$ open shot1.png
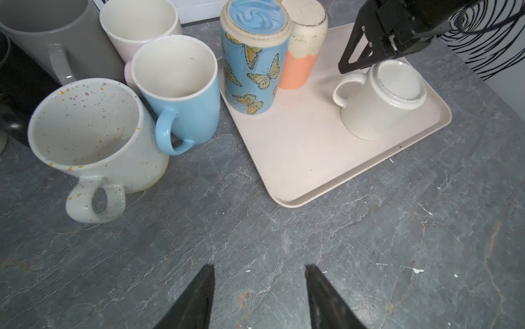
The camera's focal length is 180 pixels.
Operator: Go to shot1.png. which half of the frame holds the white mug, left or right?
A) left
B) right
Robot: B)
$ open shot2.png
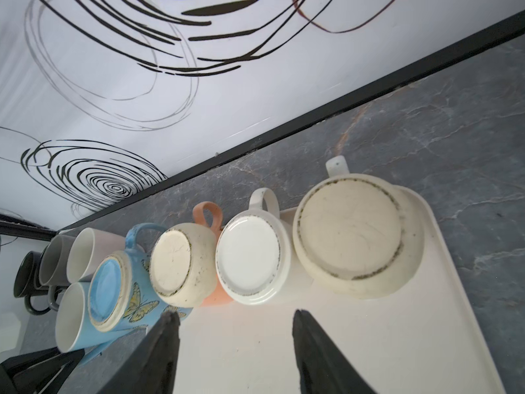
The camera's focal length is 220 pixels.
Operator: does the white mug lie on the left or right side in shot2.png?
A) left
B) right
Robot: A)
